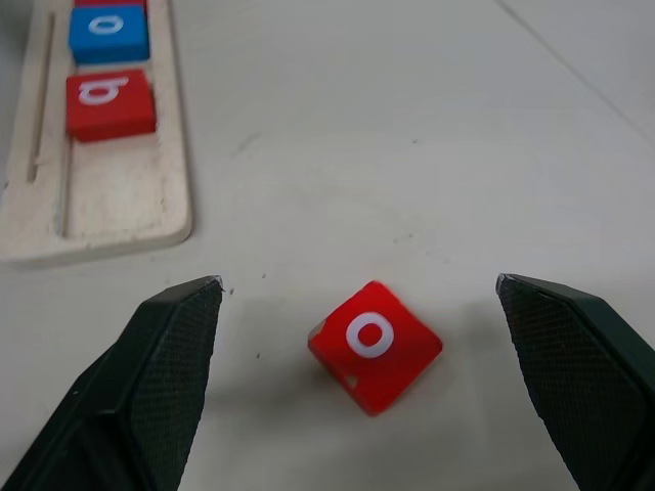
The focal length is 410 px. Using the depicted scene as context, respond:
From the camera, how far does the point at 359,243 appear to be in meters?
0.141

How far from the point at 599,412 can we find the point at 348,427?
0.203 ft

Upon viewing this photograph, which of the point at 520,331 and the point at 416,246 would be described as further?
the point at 416,246

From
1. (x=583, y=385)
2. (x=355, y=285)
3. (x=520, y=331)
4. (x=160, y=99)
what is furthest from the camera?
(x=160, y=99)

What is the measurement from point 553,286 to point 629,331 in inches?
0.77

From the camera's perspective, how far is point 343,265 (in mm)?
136

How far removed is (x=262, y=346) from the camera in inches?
4.70

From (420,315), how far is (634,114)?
16.0cm

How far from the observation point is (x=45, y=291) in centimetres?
12.3

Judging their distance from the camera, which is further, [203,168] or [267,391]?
[203,168]

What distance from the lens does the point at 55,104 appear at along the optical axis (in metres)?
0.161

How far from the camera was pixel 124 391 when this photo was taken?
0.186 ft

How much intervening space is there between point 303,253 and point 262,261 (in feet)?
0.046

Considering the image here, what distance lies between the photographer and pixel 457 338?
12.4cm

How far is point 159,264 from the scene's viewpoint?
0.429 ft

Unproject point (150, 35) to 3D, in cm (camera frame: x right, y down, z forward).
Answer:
(-8.1, -9.9, 18.8)

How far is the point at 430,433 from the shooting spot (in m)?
0.109

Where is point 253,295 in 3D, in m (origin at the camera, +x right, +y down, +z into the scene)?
(-0.022, 0.016, 0.128)

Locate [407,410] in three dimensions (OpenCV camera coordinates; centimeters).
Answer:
(2.3, 4.6, 11.3)

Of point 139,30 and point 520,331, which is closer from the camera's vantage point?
point 520,331

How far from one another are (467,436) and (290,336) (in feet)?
0.183

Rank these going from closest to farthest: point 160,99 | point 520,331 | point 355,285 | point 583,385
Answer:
point 583,385, point 520,331, point 355,285, point 160,99
